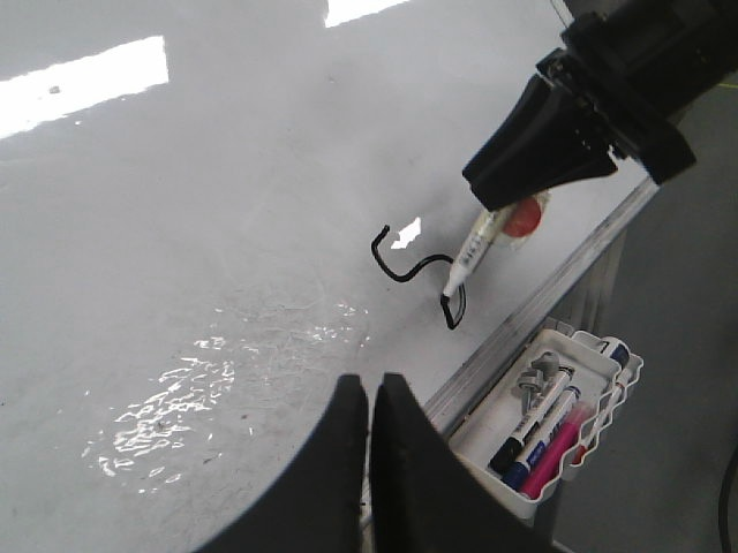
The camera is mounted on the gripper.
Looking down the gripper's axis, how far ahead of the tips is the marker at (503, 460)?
30.1cm.

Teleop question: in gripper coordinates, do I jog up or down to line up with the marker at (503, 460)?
Down.

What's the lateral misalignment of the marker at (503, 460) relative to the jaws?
12.0cm to the right.

